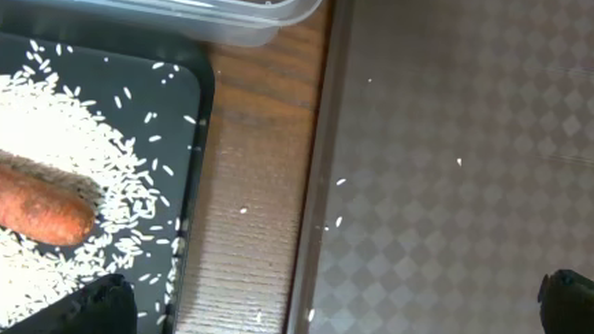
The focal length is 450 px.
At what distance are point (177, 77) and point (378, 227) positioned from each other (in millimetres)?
149

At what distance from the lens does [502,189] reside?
0.931 feet

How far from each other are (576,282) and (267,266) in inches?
8.00

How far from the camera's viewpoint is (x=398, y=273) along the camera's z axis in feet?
0.91

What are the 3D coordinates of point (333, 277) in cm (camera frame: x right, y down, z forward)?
(2.2, 6.6, 27.3)

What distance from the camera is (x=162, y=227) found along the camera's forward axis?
0.851 feet

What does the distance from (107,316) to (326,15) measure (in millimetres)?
220

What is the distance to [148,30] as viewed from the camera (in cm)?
24.5

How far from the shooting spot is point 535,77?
11.13 inches

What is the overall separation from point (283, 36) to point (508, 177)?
17.1 centimetres

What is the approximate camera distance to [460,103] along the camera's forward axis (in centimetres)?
27.7

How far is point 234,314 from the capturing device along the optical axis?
0.881ft

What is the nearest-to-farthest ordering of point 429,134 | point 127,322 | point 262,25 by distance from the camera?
point 127,322 → point 262,25 → point 429,134

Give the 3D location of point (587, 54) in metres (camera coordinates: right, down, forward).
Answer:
(0.202, -0.078, 0.286)

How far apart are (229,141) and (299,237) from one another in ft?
0.23

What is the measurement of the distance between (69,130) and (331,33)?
0.517ft

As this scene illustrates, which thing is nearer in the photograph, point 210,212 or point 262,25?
point 262,25

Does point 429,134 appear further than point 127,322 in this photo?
Yes

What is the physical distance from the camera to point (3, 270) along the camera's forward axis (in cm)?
25.0

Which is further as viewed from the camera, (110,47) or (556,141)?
(556,141)

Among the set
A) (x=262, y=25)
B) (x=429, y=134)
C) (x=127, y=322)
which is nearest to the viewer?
(x=127, y=322)

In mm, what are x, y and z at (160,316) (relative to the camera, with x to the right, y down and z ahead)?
(-76, 84, 262)

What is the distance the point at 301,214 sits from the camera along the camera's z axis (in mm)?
270
